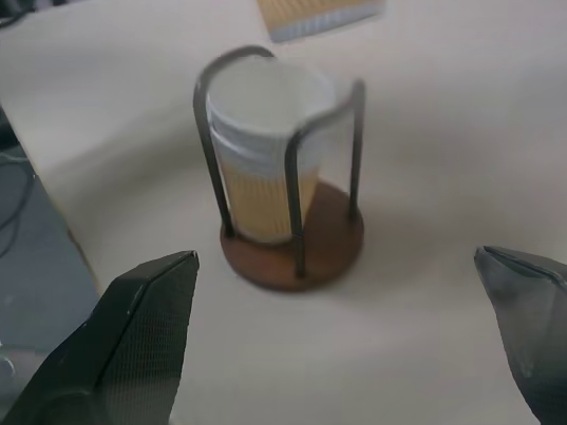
**Question:** Estimate depth: the point at (144,348). A rough figure will do. Don't use digits.
**Answer:** seven centimetres

**Question:** How much distance separates the camera from the point at (229,170)? A rough figure will do. Don't use digits.
**Answer:** twenty-four centimetres

**Question:** Camera distance of the point at (513,332)? A rough figure will do. Don't use digits.
**Answer:** eight centimetres

**Question:** camera-to-point at (102,238) minus camera-to-point at (108,302)? A rough figure will do. Don't use digits.
**Answer:** twenty-six centimetres

